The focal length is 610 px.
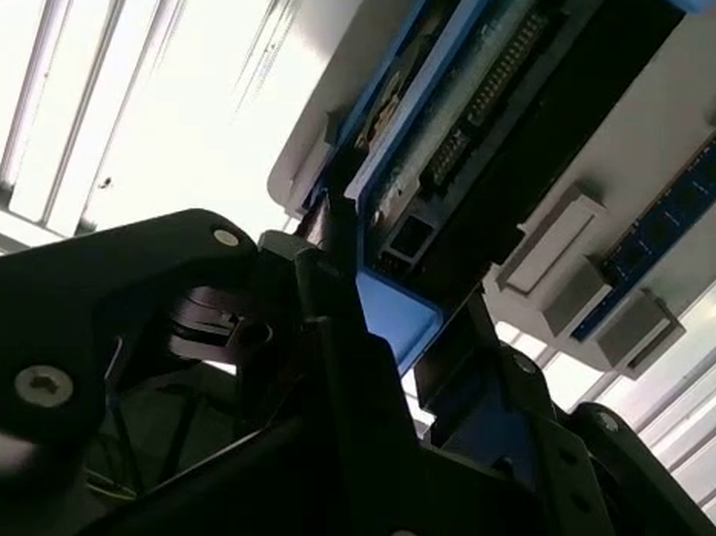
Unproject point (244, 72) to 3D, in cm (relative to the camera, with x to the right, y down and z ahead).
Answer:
(-4.8, -8.2, 25.9)

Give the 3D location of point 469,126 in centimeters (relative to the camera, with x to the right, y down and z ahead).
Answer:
(2.1, -2.7, 11.6)

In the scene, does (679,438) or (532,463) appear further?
(679,438)

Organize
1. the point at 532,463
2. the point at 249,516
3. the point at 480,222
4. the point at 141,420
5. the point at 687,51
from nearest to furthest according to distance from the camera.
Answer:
the point at 249,516
the point at 532,463
the point at 480,222
the point at 687,51
the point at 141,420

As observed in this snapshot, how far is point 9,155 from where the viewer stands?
27.6cm

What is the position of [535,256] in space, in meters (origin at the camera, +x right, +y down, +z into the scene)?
(0.082, -0.005, 0.281)

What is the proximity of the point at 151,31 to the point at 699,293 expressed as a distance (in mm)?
285

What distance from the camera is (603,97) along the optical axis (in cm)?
10.7

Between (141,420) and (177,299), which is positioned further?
(141,420)

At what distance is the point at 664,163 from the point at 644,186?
0.041ft

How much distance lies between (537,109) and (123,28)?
0.668 ft

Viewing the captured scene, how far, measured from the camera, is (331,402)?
78 millimetres

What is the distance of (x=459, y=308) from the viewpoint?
0.410 ft

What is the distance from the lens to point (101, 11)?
0.25m

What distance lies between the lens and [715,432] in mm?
355

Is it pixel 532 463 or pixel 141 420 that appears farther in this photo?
pixel 141 420

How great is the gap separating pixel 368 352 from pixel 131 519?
0.04 m

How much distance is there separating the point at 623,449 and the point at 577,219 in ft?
0.58

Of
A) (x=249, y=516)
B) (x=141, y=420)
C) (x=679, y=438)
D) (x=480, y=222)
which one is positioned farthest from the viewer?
(x=141, y=420)

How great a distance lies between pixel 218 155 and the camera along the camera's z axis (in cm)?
27.6

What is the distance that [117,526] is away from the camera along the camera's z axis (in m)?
0.06

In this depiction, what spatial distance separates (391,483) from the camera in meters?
0.07

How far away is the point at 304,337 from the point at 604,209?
212 millimetres
